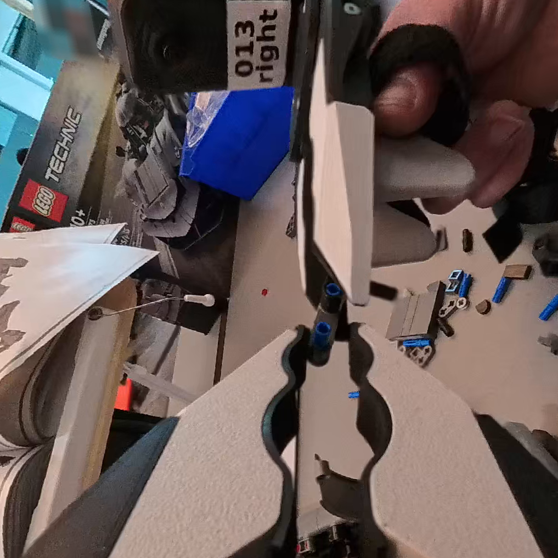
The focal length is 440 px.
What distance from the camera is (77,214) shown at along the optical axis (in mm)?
567

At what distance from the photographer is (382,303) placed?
35.3 cm

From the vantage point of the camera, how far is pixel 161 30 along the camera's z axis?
8.80 inches

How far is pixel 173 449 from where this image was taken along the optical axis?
0.273 feet

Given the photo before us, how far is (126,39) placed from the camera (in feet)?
0.73

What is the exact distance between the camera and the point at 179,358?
2.407 ft

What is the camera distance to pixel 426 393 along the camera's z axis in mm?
94

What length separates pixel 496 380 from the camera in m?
0.24

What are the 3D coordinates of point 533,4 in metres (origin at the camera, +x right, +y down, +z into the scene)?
(0.106, -0.107, 0.199)

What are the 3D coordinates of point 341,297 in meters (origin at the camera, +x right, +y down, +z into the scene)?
(0.021, 0.008, 0.142)

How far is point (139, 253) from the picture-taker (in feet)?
1.37

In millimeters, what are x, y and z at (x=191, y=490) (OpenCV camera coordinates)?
(-15, 37, 73)
